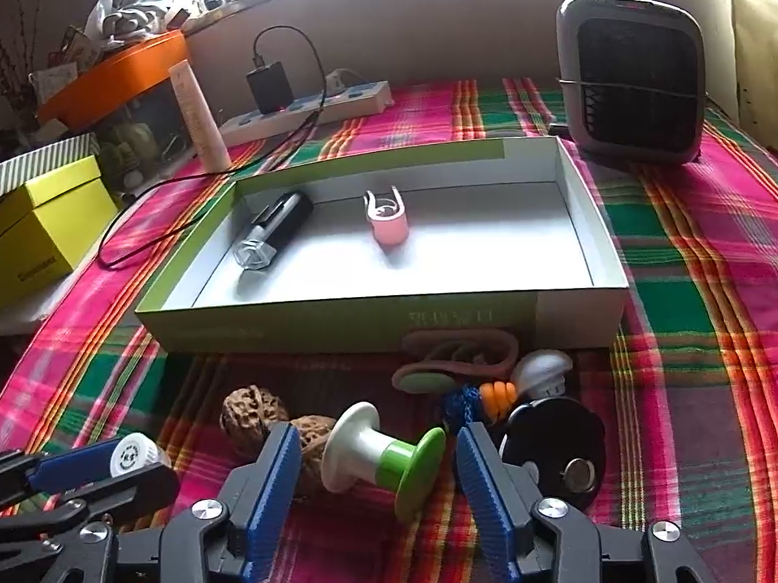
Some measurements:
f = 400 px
Question: Now find how far the open shallow box near x=378, y=328 is from the white-and-green spool near x=385, y=461. Answer in m.
Answer: It comes to 0.061m.

Question: Now find how far the grey fan heater near x=631, y=85 is from the black round disc near x=557, y=448. Answer in m.
Answer: It comes to 0.258m.

Question: Now find how far the power strip near x=307, y=107 is from the pink clip near x=388, y=218. Answer in m.
Answer: It comes to 0.319m.

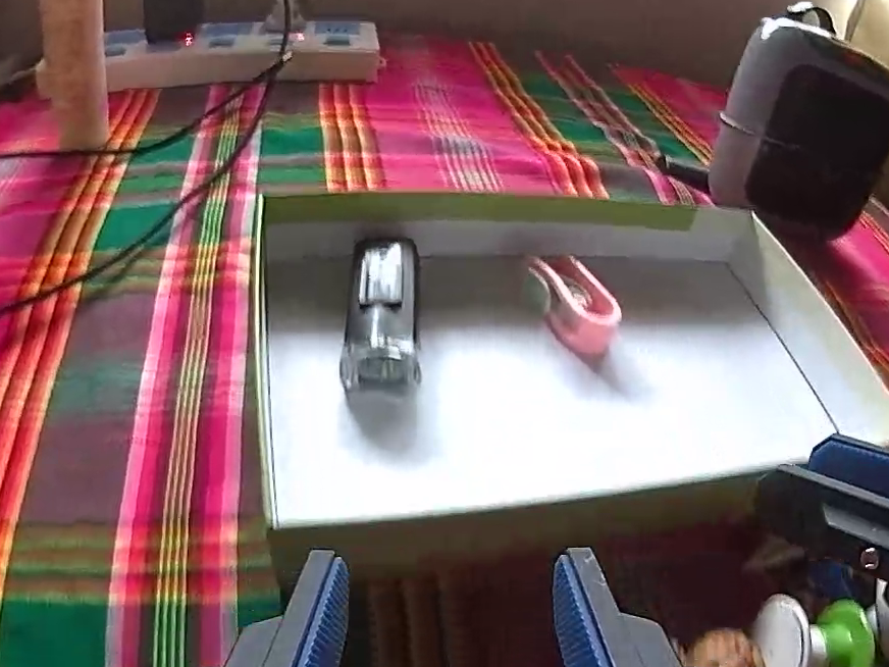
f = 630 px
Question: Now find how far the pink clip near x=578, y=311 is from the tray near x=502, y=505. Answer in m.
Answer: It comes to 0.107m.

Question: Now find how far the plaid cloth near x=42, y=347 is from the power strip near x=247, y=51. Answer in m.
Answer: It comes to 0.268m.

